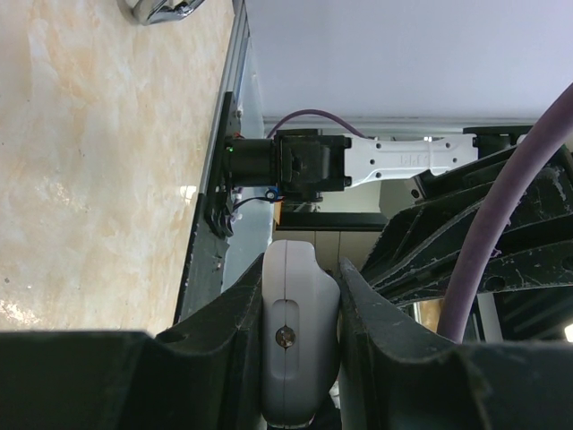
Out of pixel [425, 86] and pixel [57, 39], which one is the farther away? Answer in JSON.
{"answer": "pixel [425, 86]"}
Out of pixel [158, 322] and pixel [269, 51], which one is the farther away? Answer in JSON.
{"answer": "pixel [269, 51]"}
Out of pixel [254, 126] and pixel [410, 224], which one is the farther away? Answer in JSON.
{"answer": "pixel [254, 126]"}
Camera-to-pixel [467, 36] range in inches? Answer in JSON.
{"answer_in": 26.5}
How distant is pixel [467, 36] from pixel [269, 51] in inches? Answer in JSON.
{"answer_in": 14.2}
